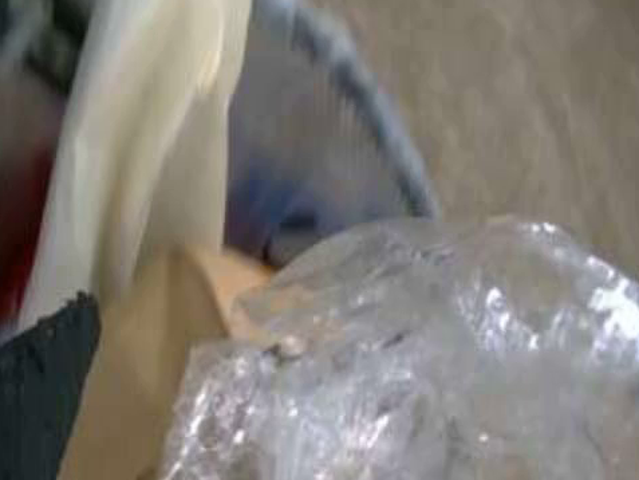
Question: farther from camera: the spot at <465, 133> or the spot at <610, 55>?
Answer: The spot at <610, 55> is more distant.

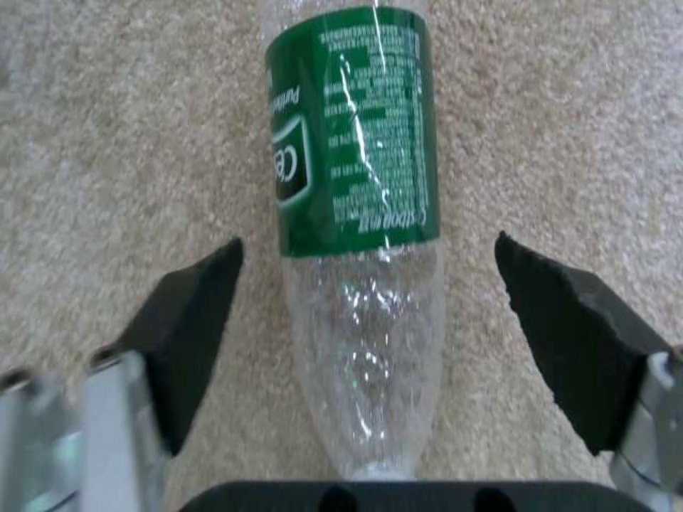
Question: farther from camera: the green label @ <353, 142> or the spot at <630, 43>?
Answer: The spot at <630, 43> is more distant.

